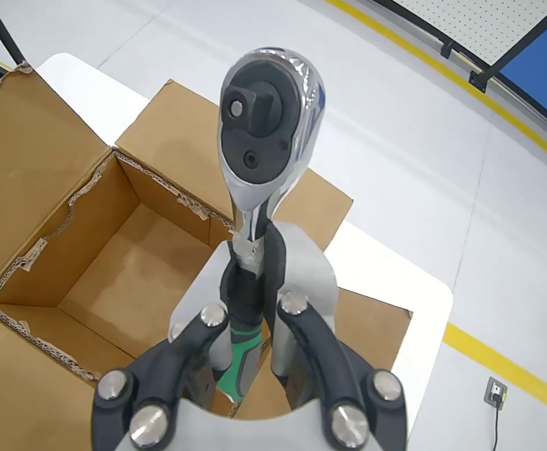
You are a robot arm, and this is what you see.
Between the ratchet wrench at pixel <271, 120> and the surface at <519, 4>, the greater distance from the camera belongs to the surface at <519, 4>.
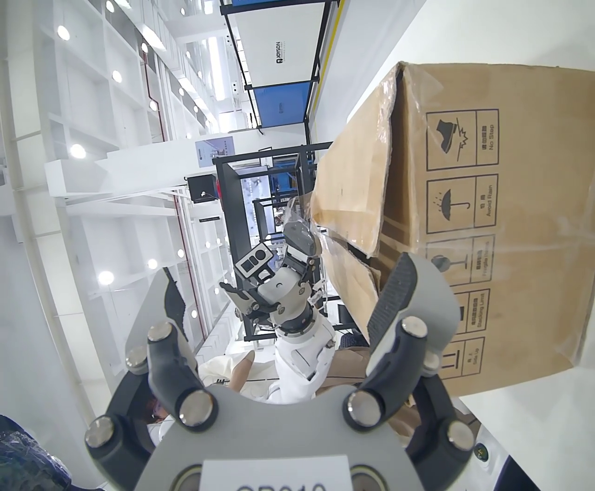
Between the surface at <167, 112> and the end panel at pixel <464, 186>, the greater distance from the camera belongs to the surface at <167, 112>.
